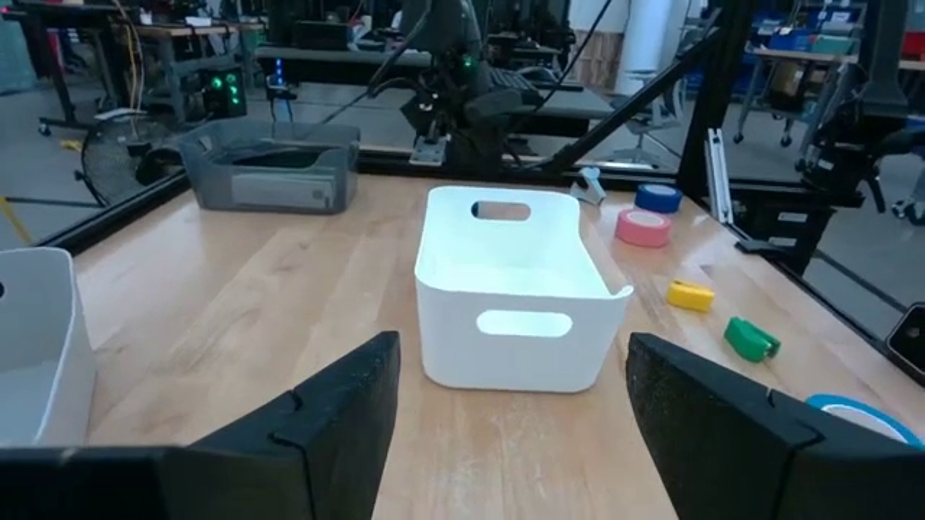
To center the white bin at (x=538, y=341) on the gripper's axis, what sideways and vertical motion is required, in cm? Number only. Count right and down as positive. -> 3.5, 9.2
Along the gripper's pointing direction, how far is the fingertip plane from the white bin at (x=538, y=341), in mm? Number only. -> 166
